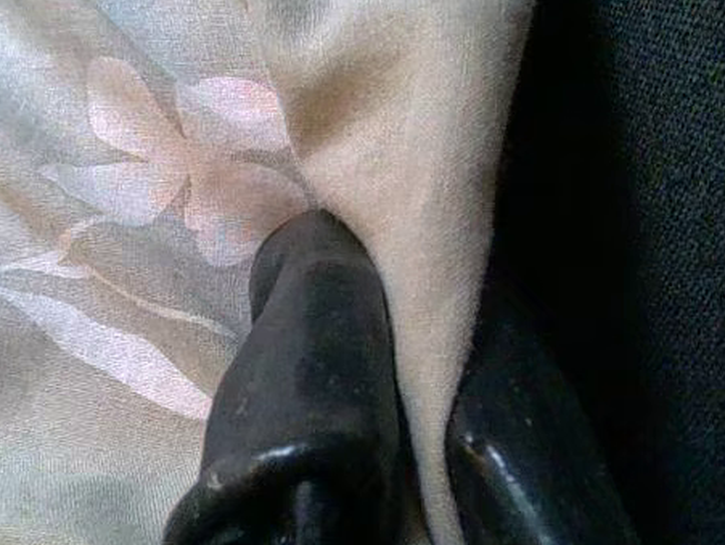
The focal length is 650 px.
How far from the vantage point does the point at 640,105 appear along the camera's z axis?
0.236ft

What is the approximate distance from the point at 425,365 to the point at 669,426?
3.5 cm

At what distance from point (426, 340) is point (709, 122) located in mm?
38

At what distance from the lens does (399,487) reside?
0.197 feet

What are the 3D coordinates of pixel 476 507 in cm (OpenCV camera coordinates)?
(1.0, 2.0, 5.6)

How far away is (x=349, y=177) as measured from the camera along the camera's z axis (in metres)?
0.077

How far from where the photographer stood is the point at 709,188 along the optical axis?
0.068 m

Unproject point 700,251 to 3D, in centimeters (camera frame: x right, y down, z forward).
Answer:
(3.5, -0.2, 6.8)

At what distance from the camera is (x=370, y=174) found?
0.074m

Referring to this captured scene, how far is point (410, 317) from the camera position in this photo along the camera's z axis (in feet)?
0.208

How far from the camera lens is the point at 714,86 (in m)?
0.067

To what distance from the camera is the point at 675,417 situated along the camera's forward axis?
0.247ft

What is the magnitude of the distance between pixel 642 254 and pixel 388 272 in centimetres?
3.0

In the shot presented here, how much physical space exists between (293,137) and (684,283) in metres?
0.049

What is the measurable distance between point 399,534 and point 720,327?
0.039 m

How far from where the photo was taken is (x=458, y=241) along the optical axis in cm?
6.2

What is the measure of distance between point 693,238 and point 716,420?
0.069 feet

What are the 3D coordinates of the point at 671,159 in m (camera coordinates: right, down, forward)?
(0.034, -0.012, 0.072)
